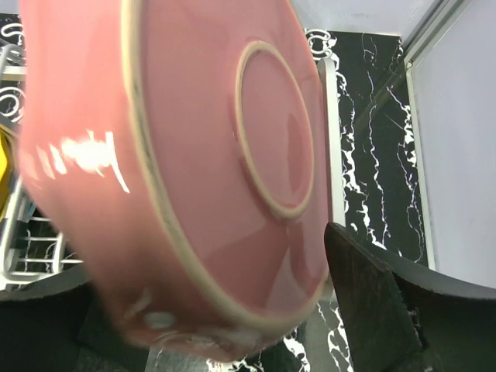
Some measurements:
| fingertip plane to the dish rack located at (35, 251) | 84 mm. |
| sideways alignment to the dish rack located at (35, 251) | Left by 240 mm. |
